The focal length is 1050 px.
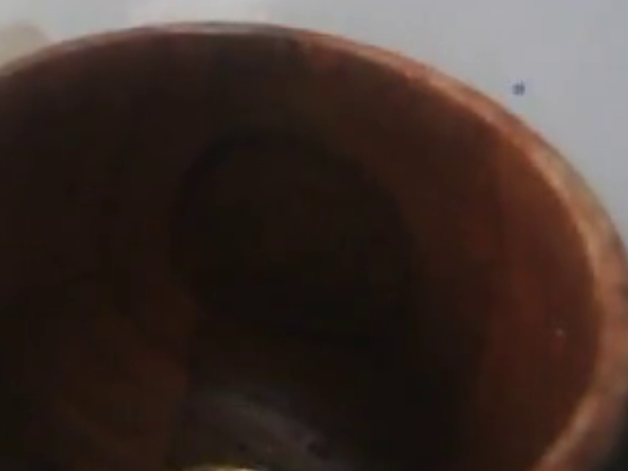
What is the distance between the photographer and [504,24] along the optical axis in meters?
0.477

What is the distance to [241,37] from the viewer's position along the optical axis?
109mm

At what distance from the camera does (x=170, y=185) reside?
0.117 metres

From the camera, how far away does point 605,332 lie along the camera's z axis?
0.300 ft

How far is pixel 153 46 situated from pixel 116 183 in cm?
1.6

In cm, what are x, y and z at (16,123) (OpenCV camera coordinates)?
(-3.1, -1.1, 10.6)

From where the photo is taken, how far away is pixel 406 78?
10.7 cm

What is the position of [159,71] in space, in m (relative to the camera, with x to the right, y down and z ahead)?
(-0.016, -0.017, 0.110)

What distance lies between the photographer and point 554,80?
50.0cm

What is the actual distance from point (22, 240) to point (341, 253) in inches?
1.39

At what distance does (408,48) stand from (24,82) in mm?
383

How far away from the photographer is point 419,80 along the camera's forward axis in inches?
4.18

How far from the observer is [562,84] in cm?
50.3

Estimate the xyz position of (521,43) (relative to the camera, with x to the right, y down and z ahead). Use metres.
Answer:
(0.094, -0.087, 0.485)

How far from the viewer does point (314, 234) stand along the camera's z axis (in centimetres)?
12.0

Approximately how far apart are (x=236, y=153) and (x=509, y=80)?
0.398 m
